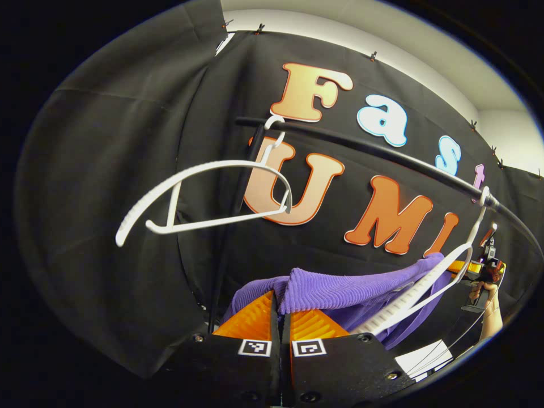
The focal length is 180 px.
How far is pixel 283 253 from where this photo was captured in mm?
654

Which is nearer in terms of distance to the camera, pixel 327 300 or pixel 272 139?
pixel 327 300

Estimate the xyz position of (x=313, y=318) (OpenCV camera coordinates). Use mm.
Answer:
(25, 82, 91)

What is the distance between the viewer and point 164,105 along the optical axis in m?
0.41

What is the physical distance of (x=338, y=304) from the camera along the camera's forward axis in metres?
0.11

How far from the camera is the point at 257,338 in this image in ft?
0.23

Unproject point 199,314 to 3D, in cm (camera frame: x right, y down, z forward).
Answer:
(-47.2, 77.8, 86.5)

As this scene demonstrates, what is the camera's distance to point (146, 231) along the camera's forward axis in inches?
20.62

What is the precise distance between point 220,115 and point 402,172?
0.69 m

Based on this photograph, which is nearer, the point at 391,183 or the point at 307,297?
the point at 307,297

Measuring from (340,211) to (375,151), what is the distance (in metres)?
0.43

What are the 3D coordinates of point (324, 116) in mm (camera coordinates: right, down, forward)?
(166, -328, 512)

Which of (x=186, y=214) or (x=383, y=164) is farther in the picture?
(x=186, y=214)

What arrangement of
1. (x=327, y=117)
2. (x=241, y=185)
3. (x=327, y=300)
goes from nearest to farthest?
(x=327, y=300)
(x=241, y=185)
(x=327, y=117)

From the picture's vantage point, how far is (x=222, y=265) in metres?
0.31

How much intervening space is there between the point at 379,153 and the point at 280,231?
0.49 metres

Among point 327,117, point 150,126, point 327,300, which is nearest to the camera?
point 327,300

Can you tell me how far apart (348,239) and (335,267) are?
0.495ft

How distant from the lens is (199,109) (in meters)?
0.53

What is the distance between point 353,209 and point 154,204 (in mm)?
697

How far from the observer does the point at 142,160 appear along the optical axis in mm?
431

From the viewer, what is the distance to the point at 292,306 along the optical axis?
0.332ft

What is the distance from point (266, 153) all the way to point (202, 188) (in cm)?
44.3
